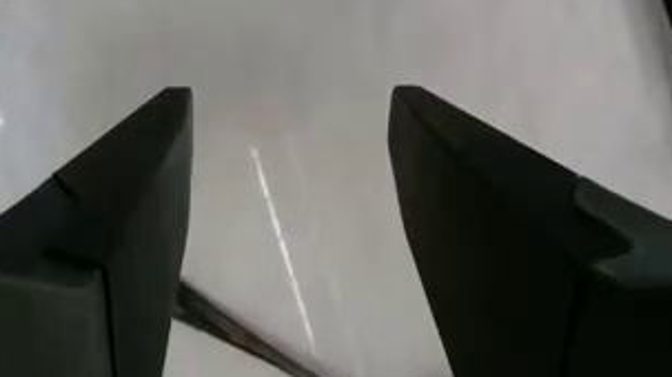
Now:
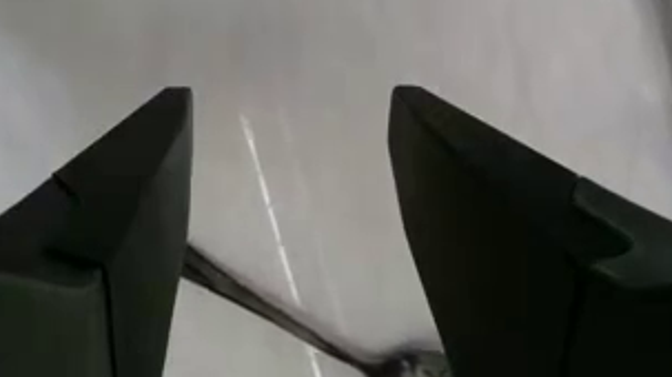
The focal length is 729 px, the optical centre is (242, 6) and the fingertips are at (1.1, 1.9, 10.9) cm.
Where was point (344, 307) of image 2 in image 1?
[358, 351]
